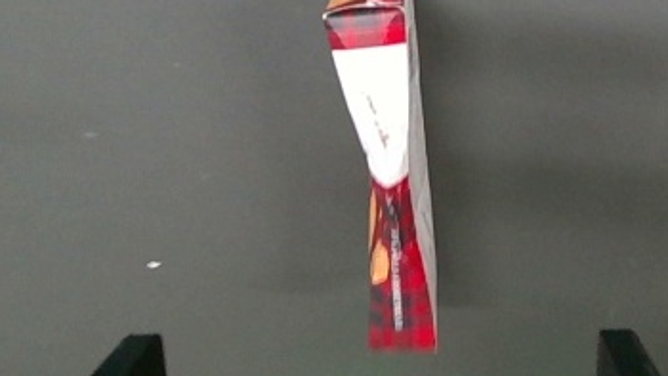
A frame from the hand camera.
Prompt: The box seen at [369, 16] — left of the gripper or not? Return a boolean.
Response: true

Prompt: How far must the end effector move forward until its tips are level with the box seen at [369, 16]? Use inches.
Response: 8.5in

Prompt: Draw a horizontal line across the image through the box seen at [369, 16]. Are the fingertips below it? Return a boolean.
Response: true

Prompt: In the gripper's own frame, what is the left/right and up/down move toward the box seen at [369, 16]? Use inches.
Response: 0.7in to the left, 2.4in up

